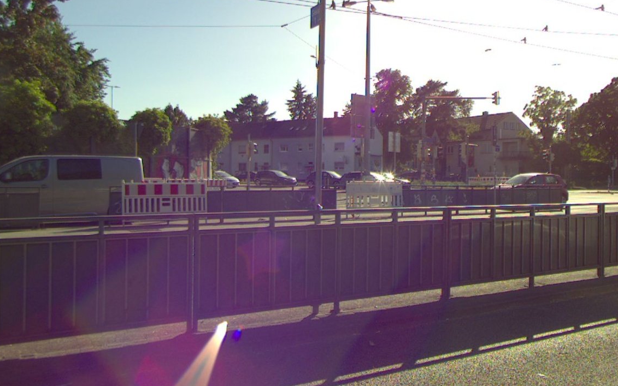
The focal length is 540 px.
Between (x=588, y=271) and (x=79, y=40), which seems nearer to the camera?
(x=588, y=271)

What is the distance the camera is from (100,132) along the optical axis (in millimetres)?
22535

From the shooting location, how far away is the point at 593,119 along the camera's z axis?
69494 millimetres

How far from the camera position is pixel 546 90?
7340cm

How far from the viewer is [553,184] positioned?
2133 cm

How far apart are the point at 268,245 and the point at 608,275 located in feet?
15.9

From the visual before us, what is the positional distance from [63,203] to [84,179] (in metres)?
0.81

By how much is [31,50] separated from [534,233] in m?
25.9

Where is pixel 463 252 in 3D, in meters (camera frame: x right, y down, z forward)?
(1.78, 0.66, 6.16)

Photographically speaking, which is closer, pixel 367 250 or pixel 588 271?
pixel 367 250

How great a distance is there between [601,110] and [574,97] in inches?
266

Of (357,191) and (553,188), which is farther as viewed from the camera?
(553,188)

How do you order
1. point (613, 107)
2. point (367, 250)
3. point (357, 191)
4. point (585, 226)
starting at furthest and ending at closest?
point (613, 107), point (357, 191), point (585, 226), point (367, 250)

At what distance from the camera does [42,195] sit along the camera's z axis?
14313 mm

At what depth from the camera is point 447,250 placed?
5963 mm

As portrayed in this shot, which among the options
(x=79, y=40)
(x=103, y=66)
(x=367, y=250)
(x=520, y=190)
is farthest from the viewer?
(x=103, y=66)

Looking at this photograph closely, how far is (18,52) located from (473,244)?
80.5 ft

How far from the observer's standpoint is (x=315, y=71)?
503cm

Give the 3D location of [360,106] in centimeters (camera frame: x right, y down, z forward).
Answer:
(341, -549, 3496)

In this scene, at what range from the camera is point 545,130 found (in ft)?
234

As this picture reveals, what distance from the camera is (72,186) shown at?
48.1ft

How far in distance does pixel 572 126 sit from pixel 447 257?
7150 centimetres

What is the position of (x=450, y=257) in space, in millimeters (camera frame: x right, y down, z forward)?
(1573, 686, 5931)
